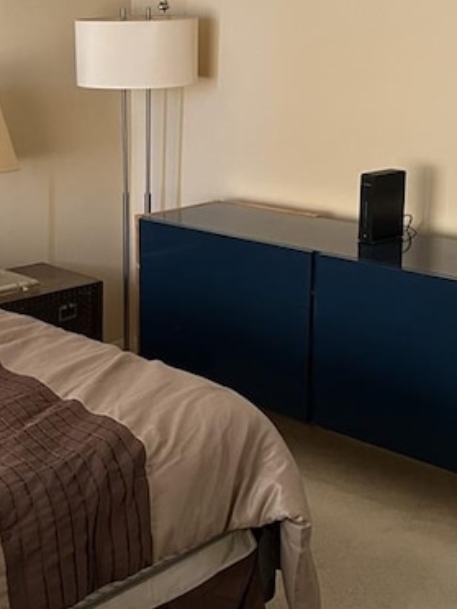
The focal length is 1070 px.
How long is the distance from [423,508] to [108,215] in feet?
5.99

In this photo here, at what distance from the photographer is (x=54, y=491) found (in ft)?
6.60

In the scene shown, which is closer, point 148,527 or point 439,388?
point 148,527

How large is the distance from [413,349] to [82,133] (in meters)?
1.80

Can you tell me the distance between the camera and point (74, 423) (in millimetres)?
2254

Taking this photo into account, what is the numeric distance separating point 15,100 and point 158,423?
2.12 m

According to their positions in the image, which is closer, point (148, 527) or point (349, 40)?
point (148, 527)

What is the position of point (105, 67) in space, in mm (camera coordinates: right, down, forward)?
(-433, -839, 3720)

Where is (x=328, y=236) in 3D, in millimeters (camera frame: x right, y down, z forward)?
(323, -224, 3529)

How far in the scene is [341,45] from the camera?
374 cm

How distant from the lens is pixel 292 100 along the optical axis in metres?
3.93

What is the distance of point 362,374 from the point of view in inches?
130

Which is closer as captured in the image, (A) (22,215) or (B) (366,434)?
(B) (366,434)

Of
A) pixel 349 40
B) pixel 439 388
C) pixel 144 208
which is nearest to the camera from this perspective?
pixel 439 388

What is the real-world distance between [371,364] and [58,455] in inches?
54.7

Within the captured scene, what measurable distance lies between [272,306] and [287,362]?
183 mm

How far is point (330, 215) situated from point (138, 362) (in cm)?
144

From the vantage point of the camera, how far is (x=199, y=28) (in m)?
4.15

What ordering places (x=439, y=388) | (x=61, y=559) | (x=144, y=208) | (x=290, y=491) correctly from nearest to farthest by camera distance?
(x=61, y=559) → (x=290, y=491) → (x=439, y=388) → (x=144, y=208)

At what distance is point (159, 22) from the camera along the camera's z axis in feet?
12.1

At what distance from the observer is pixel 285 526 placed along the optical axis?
2.39 meters

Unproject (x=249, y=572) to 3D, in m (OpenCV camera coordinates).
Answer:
(0.04, 0.58, 2.42)

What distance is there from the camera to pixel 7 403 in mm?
2347
